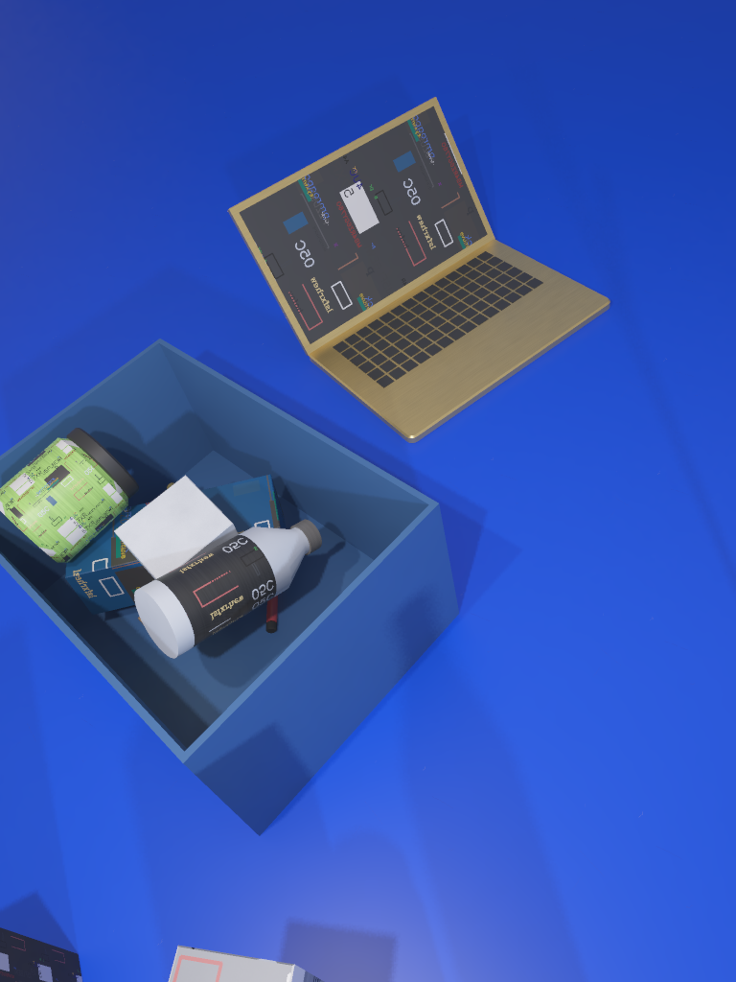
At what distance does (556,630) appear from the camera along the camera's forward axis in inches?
27.08

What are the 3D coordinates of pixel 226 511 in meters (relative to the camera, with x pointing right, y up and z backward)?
(-0.137, -0.020, -0.734)

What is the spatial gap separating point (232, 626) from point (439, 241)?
1.954 ft

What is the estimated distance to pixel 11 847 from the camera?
655mm

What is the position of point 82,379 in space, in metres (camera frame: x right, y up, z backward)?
(-0.397, 0.155, -1.056)

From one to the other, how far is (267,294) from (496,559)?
56.9cm

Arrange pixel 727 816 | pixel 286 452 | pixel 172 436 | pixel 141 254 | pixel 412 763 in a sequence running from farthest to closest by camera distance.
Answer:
pixel 141 254 > pixel 172 436 > pixel 286 452 > pixel 412 763 > pixel 727 816

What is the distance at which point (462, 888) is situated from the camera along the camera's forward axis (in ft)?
1.872

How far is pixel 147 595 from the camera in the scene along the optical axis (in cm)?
59.1

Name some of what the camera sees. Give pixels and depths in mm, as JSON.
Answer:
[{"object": "laptop", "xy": [405, 275], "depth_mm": 1018}, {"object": "jar", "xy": [67, 495], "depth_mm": 667}]

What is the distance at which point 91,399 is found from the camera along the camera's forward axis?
2.491 ft

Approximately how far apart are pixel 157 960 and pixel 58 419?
47.9 centimetres

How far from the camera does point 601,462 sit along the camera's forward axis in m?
0.798

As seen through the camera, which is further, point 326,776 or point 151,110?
point 151,110

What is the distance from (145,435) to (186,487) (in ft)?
0.606

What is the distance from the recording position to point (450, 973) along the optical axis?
0.538 metres

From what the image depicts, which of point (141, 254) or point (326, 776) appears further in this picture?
point (141, 254)

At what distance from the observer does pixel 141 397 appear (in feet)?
2.632
